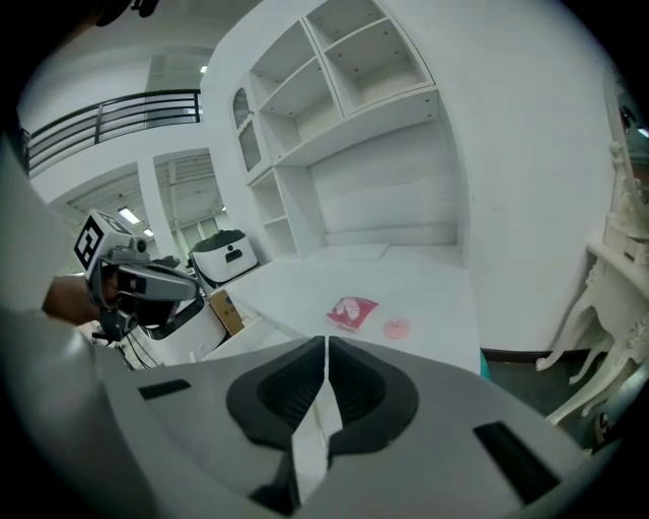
[INFO] packet pixel: x=351, y=312
[INFO] which farther the point at x=214, y=308 vs the point at x=407, y=148: the point at x=214, y=308
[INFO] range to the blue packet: not visible
